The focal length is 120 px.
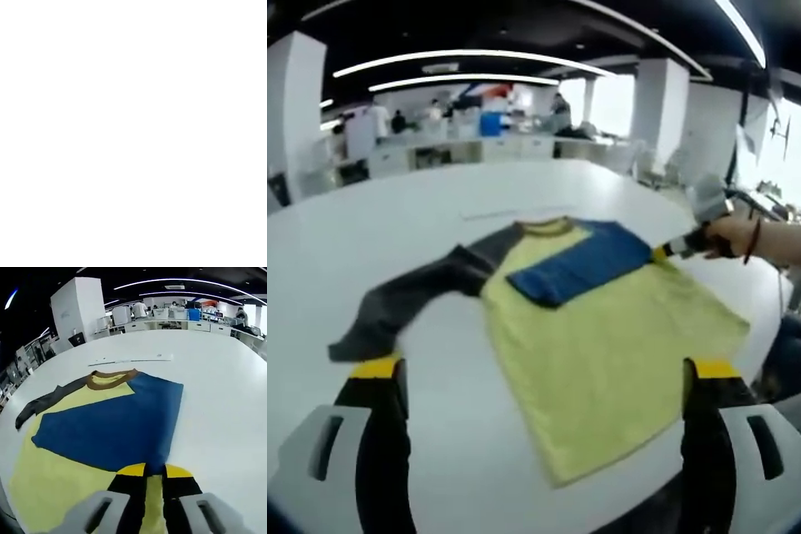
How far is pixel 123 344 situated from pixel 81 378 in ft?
1.06

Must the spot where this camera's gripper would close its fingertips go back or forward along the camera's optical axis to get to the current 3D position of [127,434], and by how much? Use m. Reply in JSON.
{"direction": "forward", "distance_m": 0.030}

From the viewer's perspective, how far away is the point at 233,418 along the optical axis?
0.416 feet

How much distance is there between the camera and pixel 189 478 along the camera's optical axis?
6.8 cm

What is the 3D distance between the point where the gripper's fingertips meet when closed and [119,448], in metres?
0.06

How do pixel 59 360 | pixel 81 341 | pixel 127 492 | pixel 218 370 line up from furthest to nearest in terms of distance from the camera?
pixel 81 341
pixel 59 360
pixel 218 370
pixel 127 492

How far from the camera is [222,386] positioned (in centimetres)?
18.2

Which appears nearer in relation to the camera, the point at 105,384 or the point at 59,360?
the point at 105,384

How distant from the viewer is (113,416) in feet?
0.59

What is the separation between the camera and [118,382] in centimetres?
25.2

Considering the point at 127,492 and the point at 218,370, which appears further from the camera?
the point at 218,370

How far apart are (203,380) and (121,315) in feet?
7.54

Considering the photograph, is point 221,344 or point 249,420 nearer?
point 249,420

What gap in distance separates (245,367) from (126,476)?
404 mm

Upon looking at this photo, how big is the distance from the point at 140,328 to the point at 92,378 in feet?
6.80

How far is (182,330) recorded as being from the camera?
2.149ft

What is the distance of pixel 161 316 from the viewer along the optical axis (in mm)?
1654

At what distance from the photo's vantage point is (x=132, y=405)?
187 mm

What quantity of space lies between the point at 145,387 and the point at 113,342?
0.56 meters

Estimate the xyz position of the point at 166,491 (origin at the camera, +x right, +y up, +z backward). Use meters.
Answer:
(0.020, -0.062, -0.060)

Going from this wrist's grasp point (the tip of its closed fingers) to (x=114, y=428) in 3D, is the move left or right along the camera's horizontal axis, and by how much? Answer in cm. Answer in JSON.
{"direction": "left", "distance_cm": 6.0}

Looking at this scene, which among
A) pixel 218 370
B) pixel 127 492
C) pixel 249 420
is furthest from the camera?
pixel 218 370

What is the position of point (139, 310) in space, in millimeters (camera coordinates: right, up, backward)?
(42, 3165, -3245)

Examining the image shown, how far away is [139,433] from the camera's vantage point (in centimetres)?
14.5

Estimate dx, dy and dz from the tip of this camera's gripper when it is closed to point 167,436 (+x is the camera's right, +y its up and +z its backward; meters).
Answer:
(0.008, 0.022, -0.015)

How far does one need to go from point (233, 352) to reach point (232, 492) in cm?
49.2

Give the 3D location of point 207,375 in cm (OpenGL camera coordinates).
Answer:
(16.0, 5.9, -21.7)
